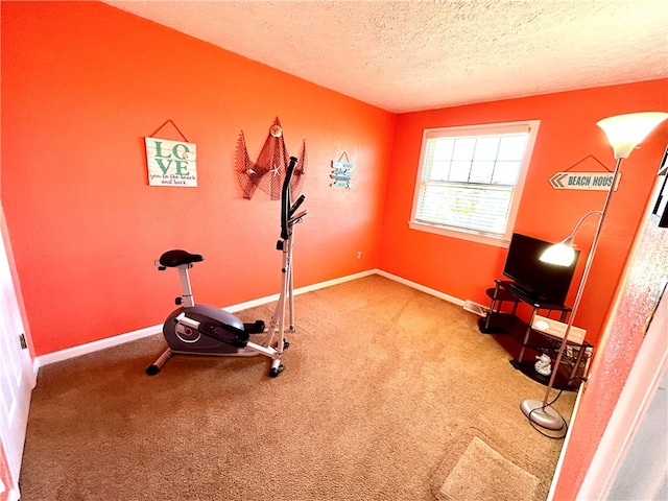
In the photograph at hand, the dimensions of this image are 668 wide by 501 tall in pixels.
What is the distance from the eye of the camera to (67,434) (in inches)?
55.7

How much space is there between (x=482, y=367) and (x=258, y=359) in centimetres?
188

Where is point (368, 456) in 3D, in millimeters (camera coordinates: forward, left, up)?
(1424, -190, -1121)

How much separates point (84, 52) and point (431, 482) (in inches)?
127

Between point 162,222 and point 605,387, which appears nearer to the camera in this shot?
point 605,387

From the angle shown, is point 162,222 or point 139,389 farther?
point 162,222

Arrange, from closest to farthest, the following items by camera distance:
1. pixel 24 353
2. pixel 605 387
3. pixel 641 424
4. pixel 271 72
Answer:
1. pixel 641 424
2. pixel 605 387
3. pixel 24 353
4. pixel 271 72

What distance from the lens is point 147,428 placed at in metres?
1.48

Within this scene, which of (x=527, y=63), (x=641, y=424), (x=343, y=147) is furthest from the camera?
(x=343, y=147)

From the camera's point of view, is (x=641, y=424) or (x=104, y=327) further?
(x=104, y=327)

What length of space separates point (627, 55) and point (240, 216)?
3.20 metres

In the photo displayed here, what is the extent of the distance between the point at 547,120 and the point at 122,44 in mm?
3610

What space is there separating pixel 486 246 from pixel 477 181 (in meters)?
0.80

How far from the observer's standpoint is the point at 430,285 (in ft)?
12.0

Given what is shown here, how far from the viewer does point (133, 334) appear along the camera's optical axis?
7.27ft

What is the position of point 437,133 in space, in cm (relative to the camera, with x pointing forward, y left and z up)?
(337, -134, 151)

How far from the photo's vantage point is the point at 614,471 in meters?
0.42

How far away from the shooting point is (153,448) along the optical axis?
1.38 m

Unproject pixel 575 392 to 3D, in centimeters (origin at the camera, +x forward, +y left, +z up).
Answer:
(202, -186, -110)

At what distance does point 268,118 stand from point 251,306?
197 cm

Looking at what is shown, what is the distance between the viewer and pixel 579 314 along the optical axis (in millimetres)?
2469

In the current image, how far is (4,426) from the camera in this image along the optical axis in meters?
1.17

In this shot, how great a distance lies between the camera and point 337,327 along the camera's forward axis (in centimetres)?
266
